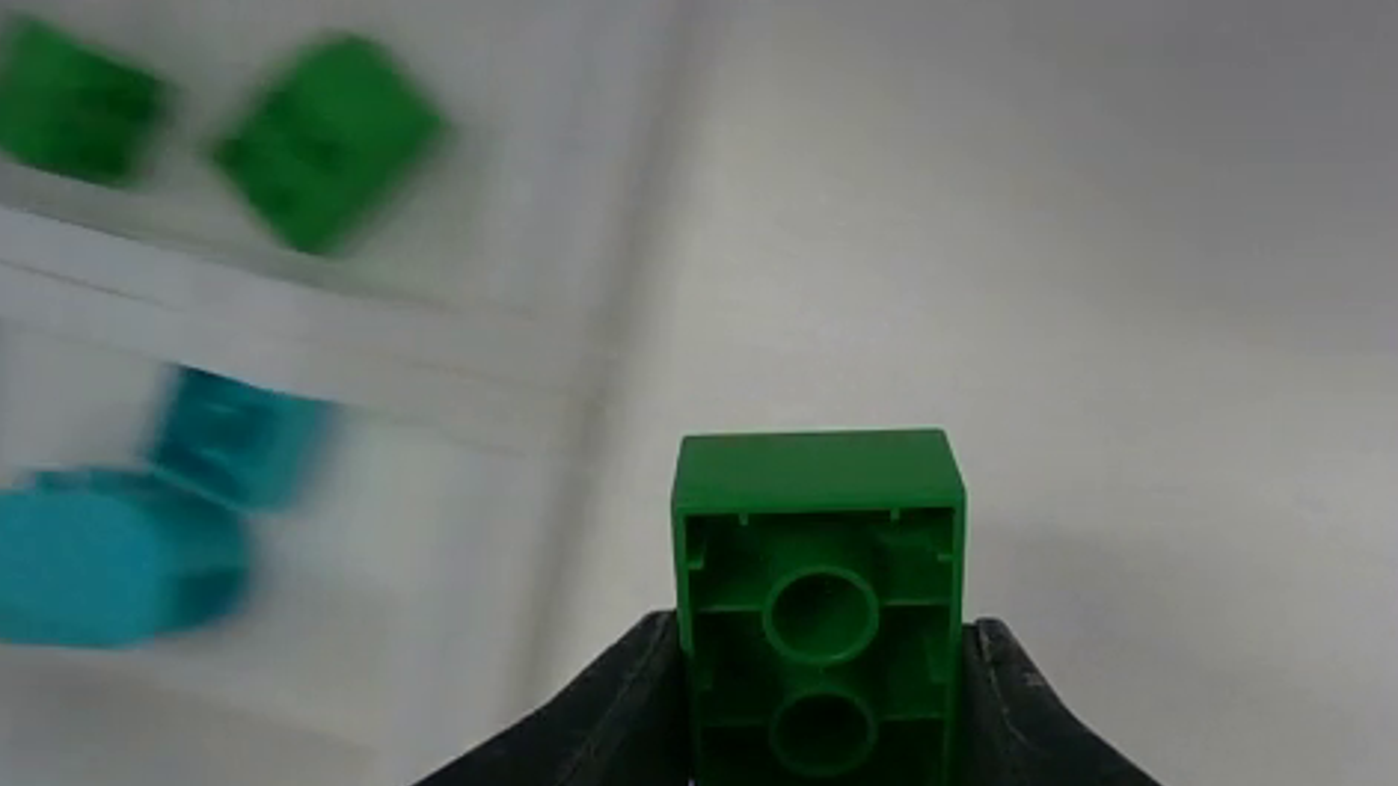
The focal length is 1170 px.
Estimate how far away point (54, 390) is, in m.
0.308
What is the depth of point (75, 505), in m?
0.276
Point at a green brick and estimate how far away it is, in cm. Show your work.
Location: (817, 538)
Edge pixels: (684, 641), (957, 634)
Span in the image = √((957 - 684)² + (641 - 634)²) = 273 px
Actual span ≈ 3.2 cm
Depth = focal length · actual span / span in the image = 1170 · 3.2 / 273 = 13.7 cm
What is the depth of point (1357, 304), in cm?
27.0
